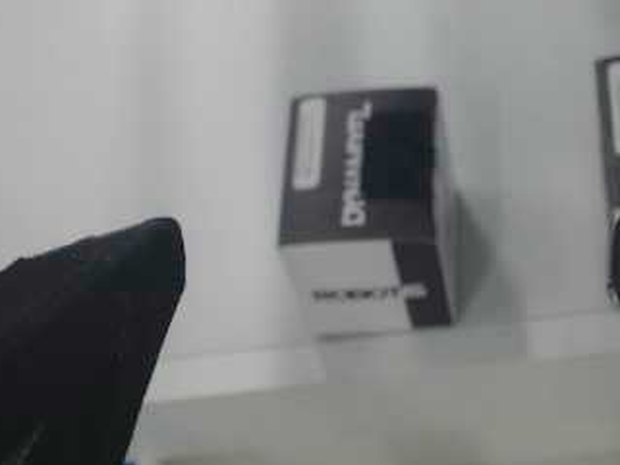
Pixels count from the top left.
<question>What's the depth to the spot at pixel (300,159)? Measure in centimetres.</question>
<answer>38.5 centimetres</answer>
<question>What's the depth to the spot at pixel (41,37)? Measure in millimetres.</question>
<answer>518 millimetres</answer>
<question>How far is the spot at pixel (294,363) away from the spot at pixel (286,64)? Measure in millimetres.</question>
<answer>132 millimetres</answer>
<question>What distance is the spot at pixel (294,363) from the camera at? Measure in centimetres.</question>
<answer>40.6 centimetres</answer>
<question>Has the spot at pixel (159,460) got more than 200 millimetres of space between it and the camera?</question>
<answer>Yes</answer>
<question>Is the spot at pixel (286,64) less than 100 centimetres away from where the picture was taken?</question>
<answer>Yes</answer>
